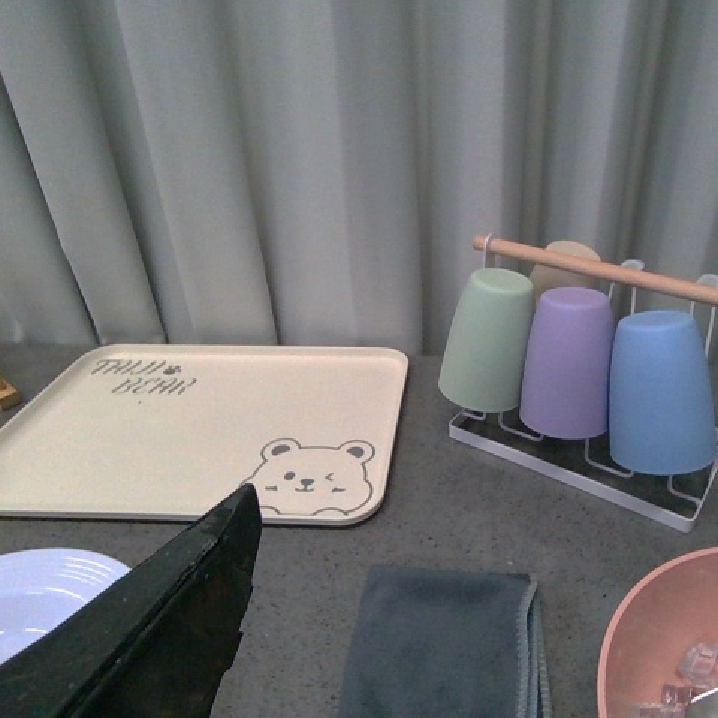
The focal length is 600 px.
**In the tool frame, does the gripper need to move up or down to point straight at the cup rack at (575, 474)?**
It's down.

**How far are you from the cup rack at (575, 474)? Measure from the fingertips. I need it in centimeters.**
I estimate 42.9 cm.

